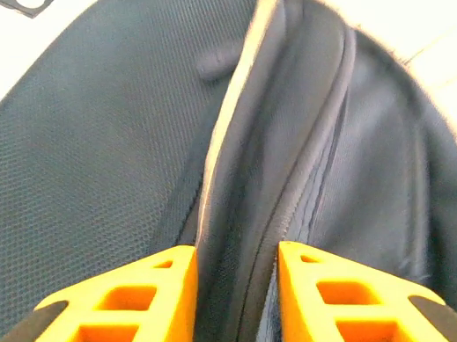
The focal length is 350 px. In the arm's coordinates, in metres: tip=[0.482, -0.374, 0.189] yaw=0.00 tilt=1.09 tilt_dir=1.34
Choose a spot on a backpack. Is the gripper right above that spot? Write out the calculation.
Backpack: at (144, 108)
Going straight down, the gripper lands at: (238, 263)
Offset right in the picture ≈ -0.028 m
Offset up in the picture ≈ 0.070 m
Picture right, in the arm's axes = (cos(yaw), sin(yaw)) = (cos(0.00), sin(0.00)) = (1.000, 0.000)
Picture up, in the arm's axes = (-sin(yaw), cos(yaw)) = (0.000, 1.000)
Move = offset right · picture right + offset up · picture up = -0.028 · (1.000, 0.000) + 0.070 · (0.000, 1.000) = (-0.028, 0.070) m
New position = tip + move = (0.482, -0.374) + (-0.028, 0.070) = (0.454, -0.304) m
Length of the move = √((-0.028)² + 0.070²) = 0.075 m
Lined up (within 0.02 m)? 0.075 ≥ 0.02, so no
